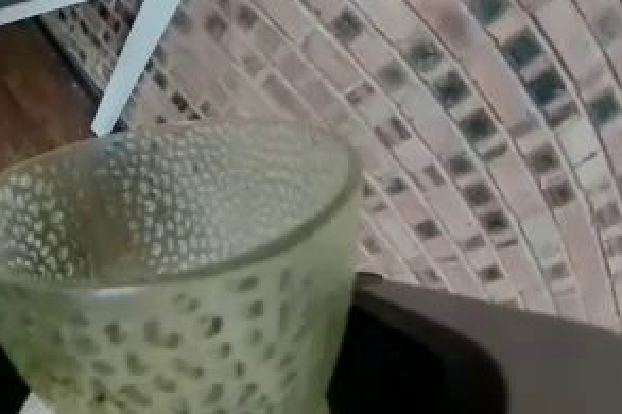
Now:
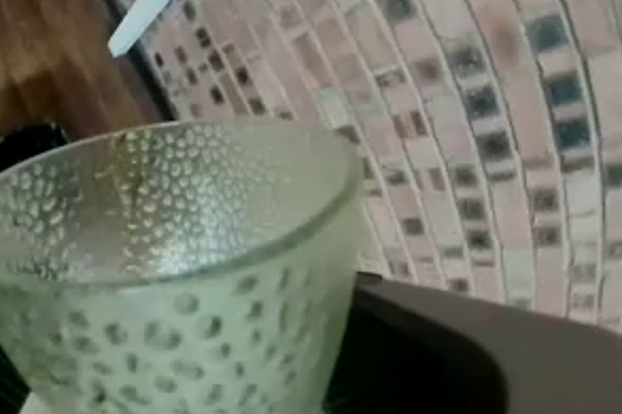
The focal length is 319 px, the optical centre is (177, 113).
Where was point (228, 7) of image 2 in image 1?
[195, 69]
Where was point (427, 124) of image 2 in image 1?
[408, 125]
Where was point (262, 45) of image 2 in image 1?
[234, 95]
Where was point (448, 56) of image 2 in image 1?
[406, 56]
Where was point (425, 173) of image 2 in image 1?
[421, 173]
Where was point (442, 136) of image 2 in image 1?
[426, 133]
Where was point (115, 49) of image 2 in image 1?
[99, 130]
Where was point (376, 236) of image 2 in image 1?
[394, 249]
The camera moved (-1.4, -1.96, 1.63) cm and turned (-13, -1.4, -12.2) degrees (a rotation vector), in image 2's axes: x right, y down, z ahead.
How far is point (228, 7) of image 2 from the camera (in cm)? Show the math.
In image 1: (195, 69)
Lens distortion: small
With the camera's turn undone = (195, 69) rotated by (13, 1.4, 12.2) degrees = (222, -2)
Disparity in y = -2 - 7 = -9 px, too small to triangulate
Estimated depth ≈ 68.8 cm
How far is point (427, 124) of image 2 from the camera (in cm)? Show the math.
In image 1: (408, 125)
Lens distortion: too large to triangulate
Estimated depth ≈ 44.7 cm
